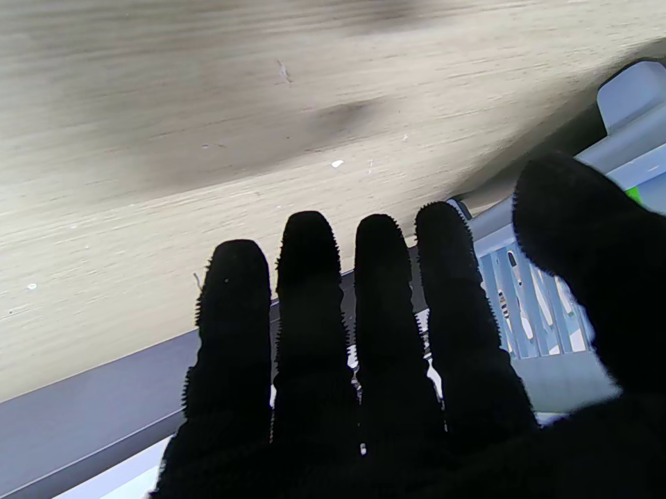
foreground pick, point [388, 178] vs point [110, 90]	point [110, 90]
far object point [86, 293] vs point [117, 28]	point [86, 293]
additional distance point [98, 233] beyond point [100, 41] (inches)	3.2
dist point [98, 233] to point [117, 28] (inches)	4.2
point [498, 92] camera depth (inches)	7.2
